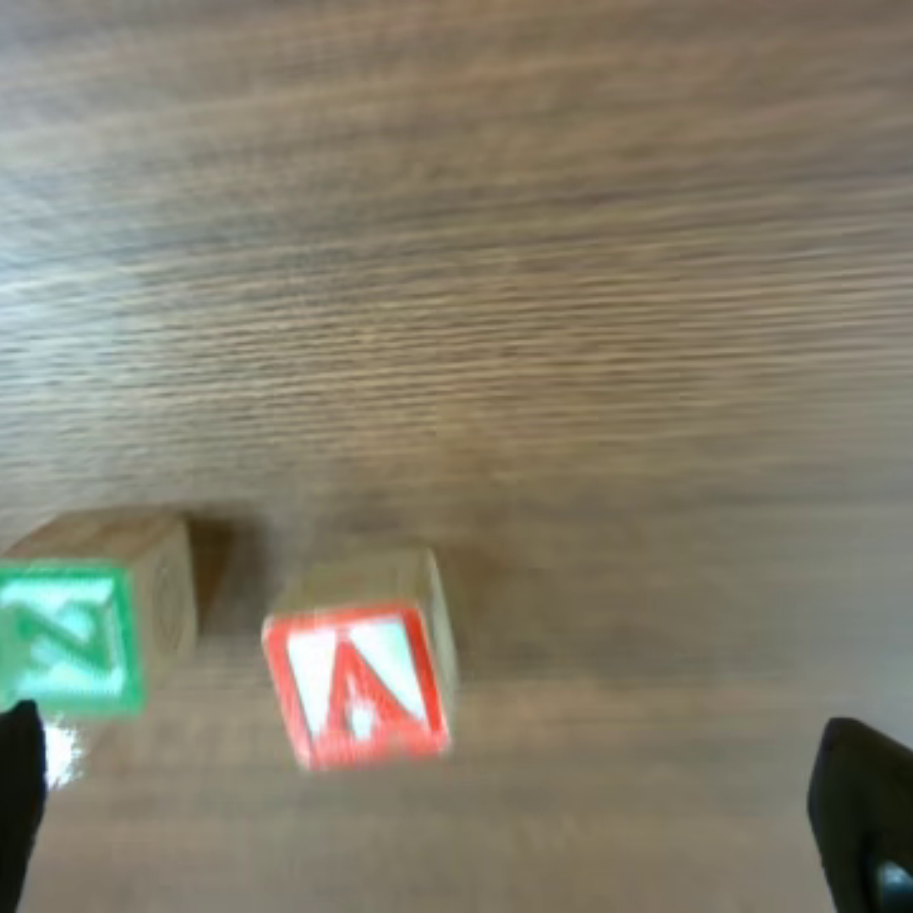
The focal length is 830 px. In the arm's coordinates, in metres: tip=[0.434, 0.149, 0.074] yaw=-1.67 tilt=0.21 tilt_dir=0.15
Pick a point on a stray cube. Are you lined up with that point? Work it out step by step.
Stray cube: at (84, 594)
Spot straight below the gripper: (449, 538)
Gap right in the image ≈ -0.065 m
Gap up in the image ≈ -0.002 m
Image right, in the arm's axes = (cos(yaw), sin(yaw)) = (cos(-1.67), sin(-1.67)) = (-0.099, -0.995)
Image up, in the arm's axes = (-sin(yaw), cos(yaw)) = (0.995, -0.099)
Move = gap right · image right + gap up · image up = -0.065 · (-0.099, -0.995) + (-0.002) · (0.995, -0.099) = (0.004, 0.065) m
New position = tip + move = (0.434, 0.149) + (0.004, 0.065) = (0.438, 0.214) m
Distance to move = √(0.004² + 0.065²) = 0.065 m
Lined up (within 0.02 m)? 0.065 ≥ 0.02, so no
